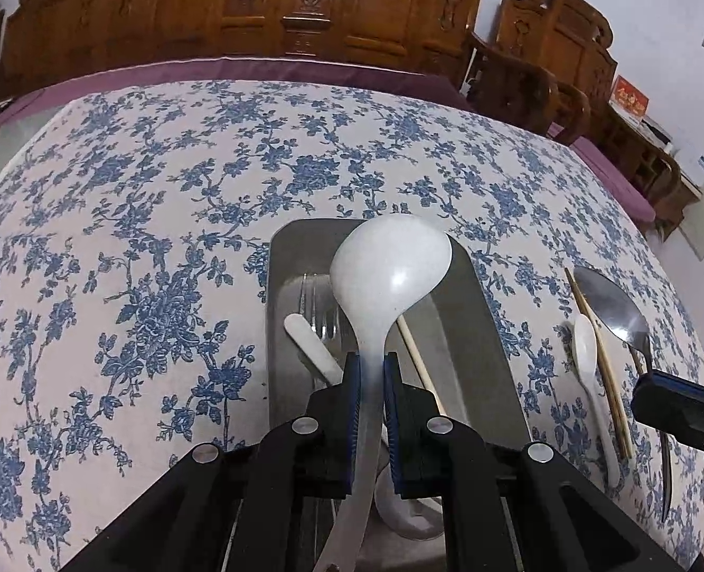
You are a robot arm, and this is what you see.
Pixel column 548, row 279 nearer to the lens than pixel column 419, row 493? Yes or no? No.
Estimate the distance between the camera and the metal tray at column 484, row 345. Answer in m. The depth is 0.175 m.
